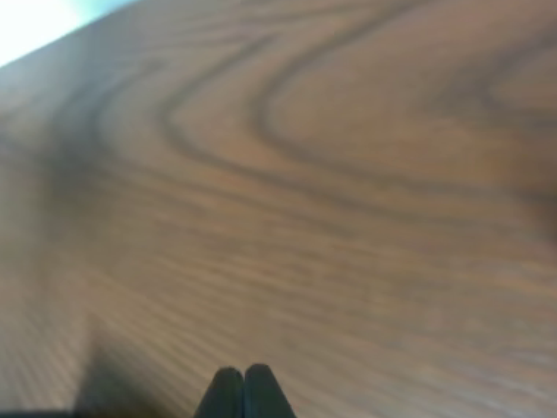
Relative to the camera, the surface at (59, 12) sits at a depth of 46 centimeters.
Checking the surface at (19, 22) against the surface at (248, 292), the farther from the camera turns out to be the surface at (19, 22).
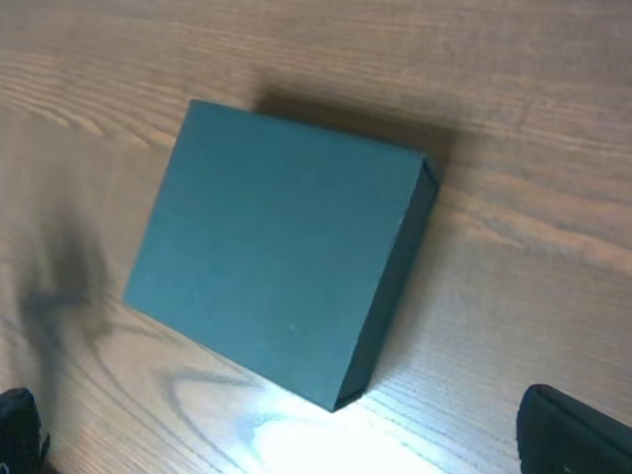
Relative to the camera, the surface at (18, 397) sits at a depth of 9 centimeters.
Checking the surface at (631, 471) against the surface at (492, 372), the farther from the camera turns out to be the surface at (492, 372).
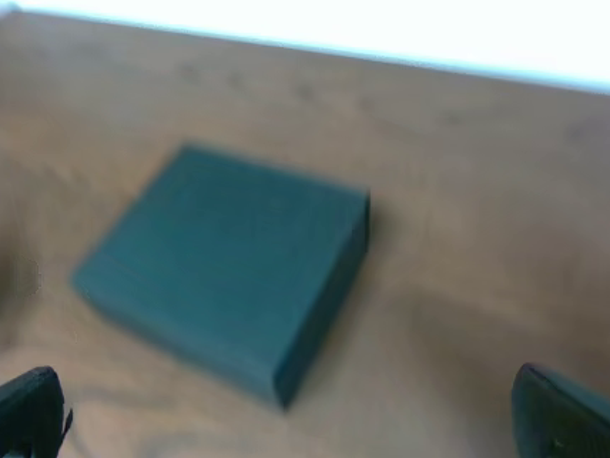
Relative to the camera, the surface at (404, 246) sits at a depth of 47 centimeters.
Checking the surface at (448, 14) against the surface at (426, 383), the farther from the camera turns out to be the surface at (448, 14).
